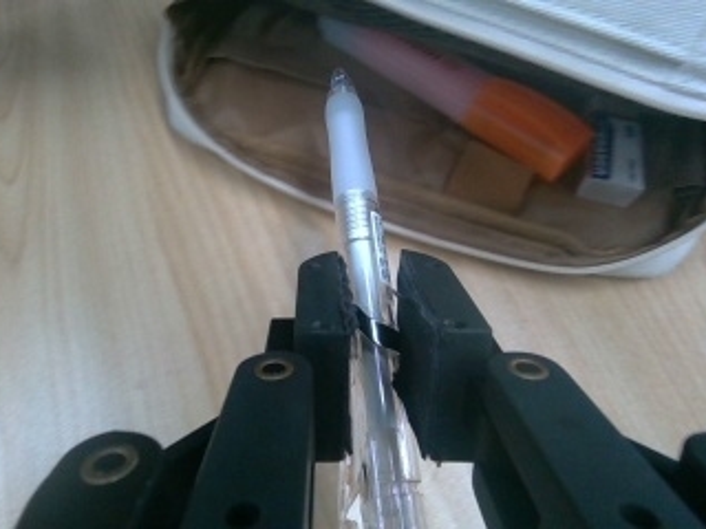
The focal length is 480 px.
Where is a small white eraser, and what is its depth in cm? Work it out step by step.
Location: (618, 155)
Endpoints: (589, 154), (643, 167)
Size in pixels = sqrt((643 - 589)^2 + (167 - 154)^2) = 56 px
Physical size: about 2.0 cm
Distance from the camera = focal length * physical size / size in pixels = 480 * 2.0 / 56 = 17.1 cm
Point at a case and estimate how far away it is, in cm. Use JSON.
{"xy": [435, 166], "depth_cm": 18.4}
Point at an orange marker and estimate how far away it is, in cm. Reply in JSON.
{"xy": [501, 109], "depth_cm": 16.9}
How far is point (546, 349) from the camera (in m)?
0.155
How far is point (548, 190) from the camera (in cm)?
17.1
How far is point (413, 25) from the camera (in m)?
0.144
